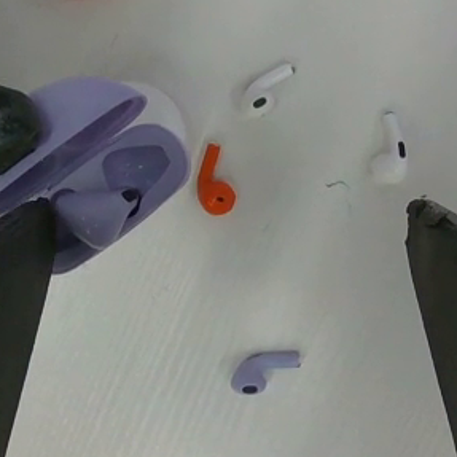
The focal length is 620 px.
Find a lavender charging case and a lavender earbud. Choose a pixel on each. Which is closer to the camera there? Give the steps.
Lavender charging case: pixel (107, 160), depth ~ 15.1 cm
Lavender earbud: pixel (249, 374), depth ~ 26.8 cm
Comparison: 15.1 < 26.8
Answer: lavender charging case
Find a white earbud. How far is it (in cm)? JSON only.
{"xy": [257, 101], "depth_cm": 27.7}
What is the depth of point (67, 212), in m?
0.145
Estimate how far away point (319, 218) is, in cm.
28.5
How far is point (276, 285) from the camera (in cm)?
28.1
